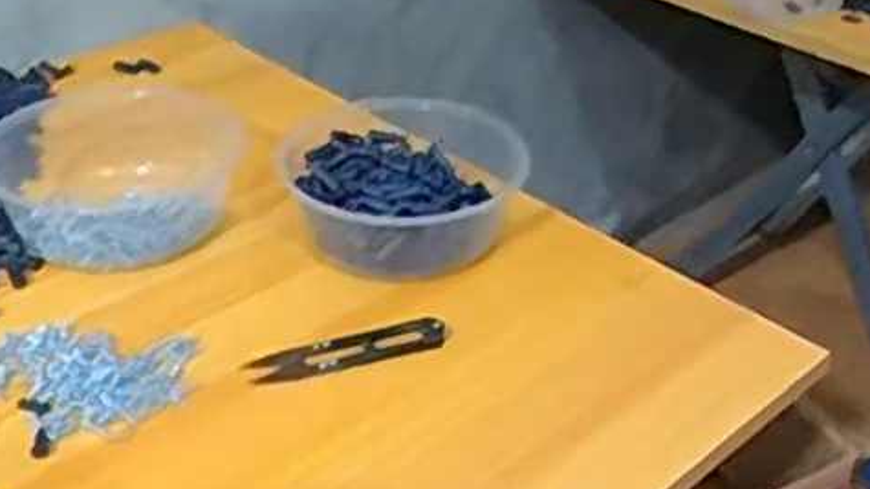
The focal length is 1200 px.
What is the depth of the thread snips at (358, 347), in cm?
61.7
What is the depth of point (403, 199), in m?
0.691
